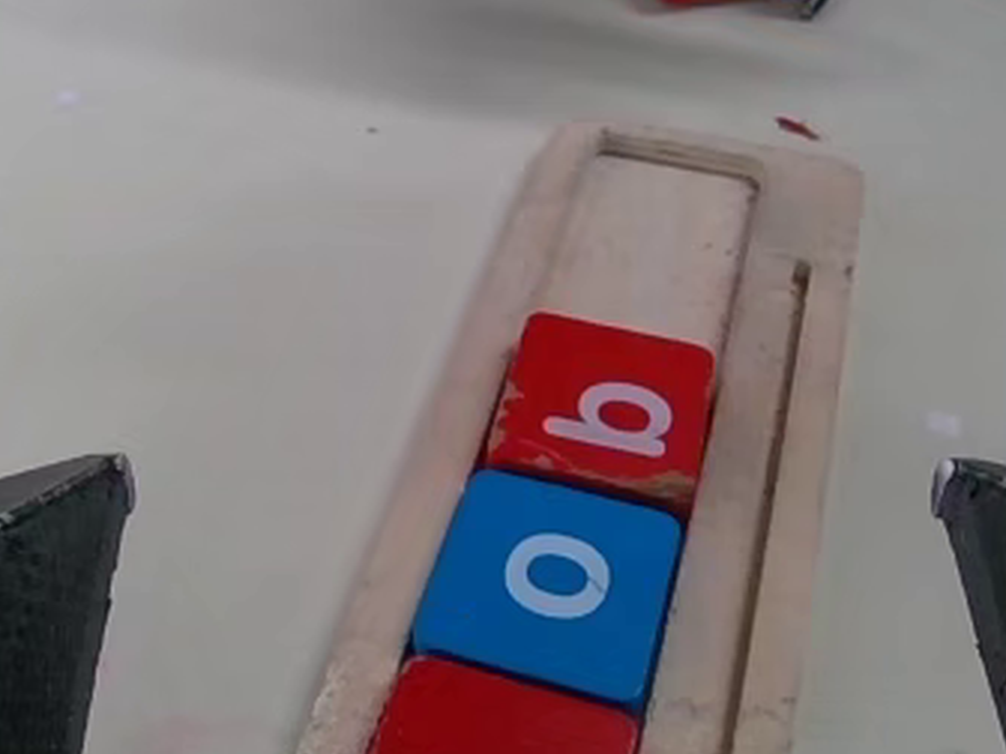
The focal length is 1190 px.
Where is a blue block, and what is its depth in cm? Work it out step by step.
Position in the image: (552, 581)
Endpoints: (442, 554), (664, 615)
Span in the image = √((664 − 442)² + (615 − 554)²) = 230 px
Physical span ≈ 3.1 cm
Distance from the camera = focal length × physical span / span in the image = 1190 × 3.1 / 230 = 16.0 cm
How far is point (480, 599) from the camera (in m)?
0.156
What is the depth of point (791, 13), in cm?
26.3
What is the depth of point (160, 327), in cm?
20.1
